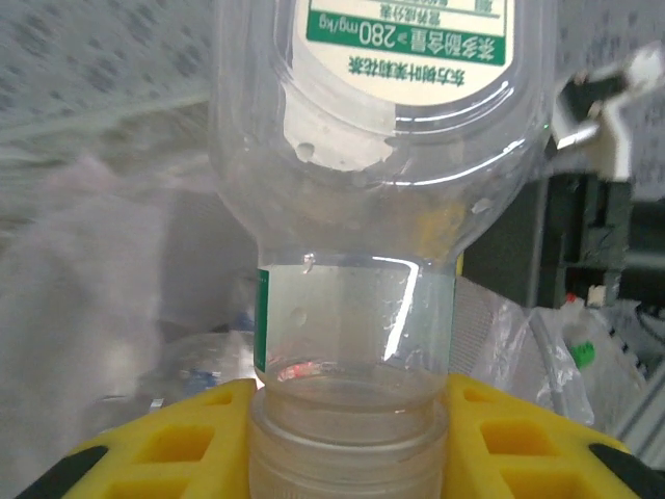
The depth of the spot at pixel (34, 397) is 37.8cm.
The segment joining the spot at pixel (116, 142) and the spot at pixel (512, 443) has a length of 58.3cm.
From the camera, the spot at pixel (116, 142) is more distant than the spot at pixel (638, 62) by 32.2cm.
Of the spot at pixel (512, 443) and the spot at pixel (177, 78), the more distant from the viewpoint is the spot at pixel (177, 78).
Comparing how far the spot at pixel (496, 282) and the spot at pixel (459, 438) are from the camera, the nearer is the spot at pixel (459, 438).
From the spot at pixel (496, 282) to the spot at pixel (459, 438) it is 13.5cm.
